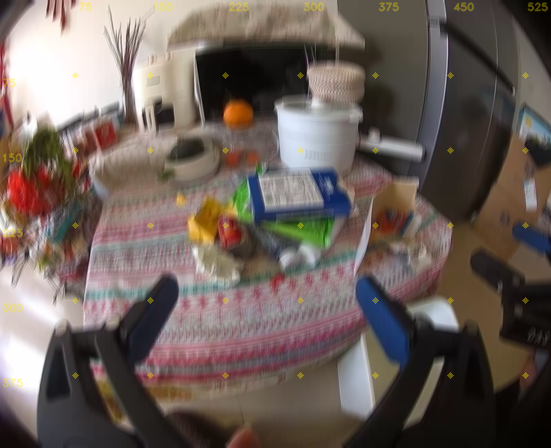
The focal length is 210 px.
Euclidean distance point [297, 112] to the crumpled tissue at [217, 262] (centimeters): 36.0
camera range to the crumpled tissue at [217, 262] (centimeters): 28.2
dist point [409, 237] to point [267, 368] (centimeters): 35.9
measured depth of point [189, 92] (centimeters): 61.0
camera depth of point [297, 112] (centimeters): 43.4
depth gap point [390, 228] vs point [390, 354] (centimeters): 31.1
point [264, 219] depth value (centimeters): 30.6
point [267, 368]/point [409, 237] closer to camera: point [267, 368]
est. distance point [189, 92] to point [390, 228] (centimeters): 72.9
